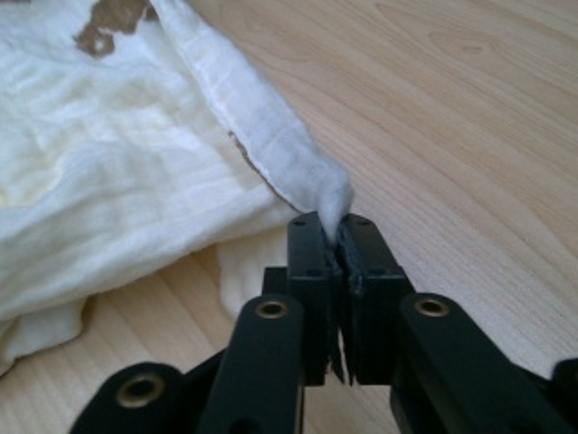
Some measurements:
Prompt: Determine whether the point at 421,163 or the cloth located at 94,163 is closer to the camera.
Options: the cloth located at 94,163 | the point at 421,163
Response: the cloth located at 94,163

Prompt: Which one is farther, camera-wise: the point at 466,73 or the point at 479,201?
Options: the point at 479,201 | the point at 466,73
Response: the point at 466,73

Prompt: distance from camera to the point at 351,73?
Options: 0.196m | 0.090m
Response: 0.196m

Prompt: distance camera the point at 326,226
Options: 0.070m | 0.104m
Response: 0.104m

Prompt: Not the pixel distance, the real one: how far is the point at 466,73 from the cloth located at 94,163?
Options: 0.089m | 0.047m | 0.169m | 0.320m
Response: 0.169m

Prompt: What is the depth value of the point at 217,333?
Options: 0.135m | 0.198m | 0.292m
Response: 0.135m

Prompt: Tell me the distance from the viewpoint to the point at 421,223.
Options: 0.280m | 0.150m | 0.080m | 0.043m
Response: 0.150m

